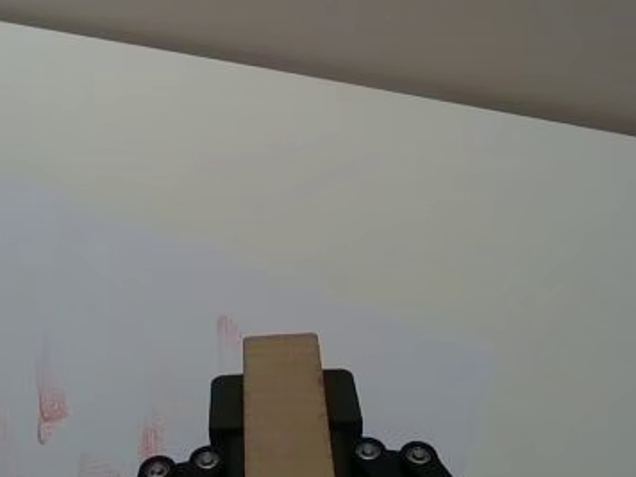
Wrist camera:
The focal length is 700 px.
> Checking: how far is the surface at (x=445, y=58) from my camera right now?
315 mm
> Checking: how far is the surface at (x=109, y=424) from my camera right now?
184 mm
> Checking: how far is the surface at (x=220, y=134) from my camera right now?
261 mm
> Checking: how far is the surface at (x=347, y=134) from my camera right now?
269 mm
